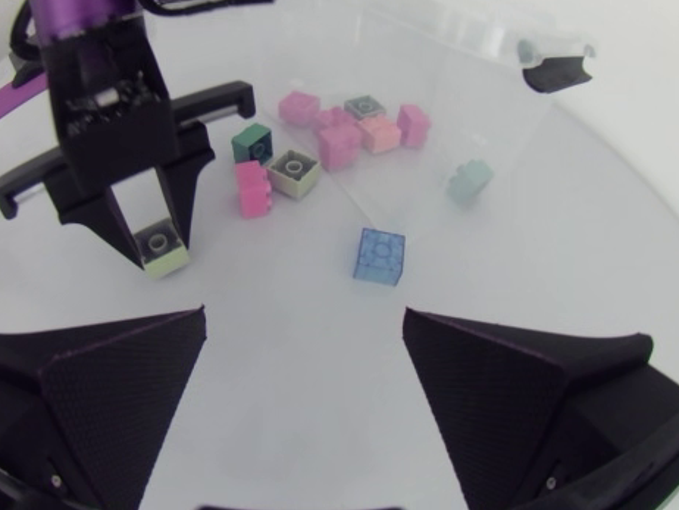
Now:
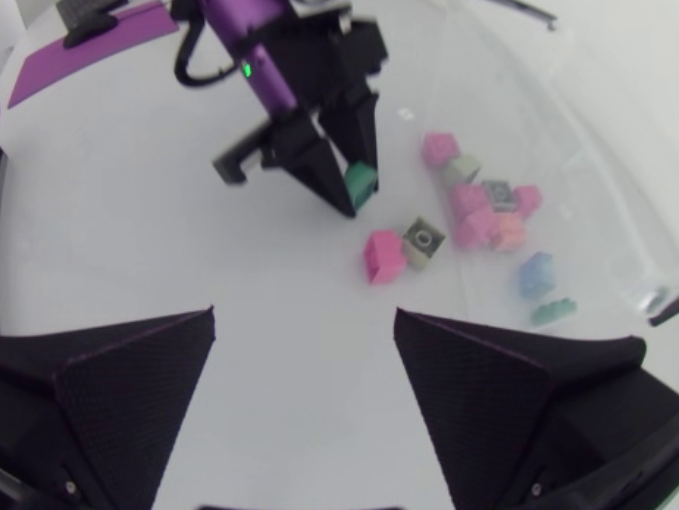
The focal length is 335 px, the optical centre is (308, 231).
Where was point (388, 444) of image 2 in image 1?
[271, 379]
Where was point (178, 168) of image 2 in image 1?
hidden
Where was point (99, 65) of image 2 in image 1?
[39, 97]
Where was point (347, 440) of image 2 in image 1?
[222, 374]
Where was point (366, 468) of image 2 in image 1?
[247, 407]
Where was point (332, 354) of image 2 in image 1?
[205, 286]
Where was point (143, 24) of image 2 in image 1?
hidden
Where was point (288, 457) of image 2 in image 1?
hidden
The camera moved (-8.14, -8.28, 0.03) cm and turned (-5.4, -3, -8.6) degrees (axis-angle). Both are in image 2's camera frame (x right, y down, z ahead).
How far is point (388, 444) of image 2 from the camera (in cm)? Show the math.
Same point in image 1: (271, 379)
Lens distortion: too large to triangulate
Depth ≈ 19.7 cm
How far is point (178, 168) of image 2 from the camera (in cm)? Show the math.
Same point in image 1: hidden, so can't triangulate
Depth ≈ 31.2 cm
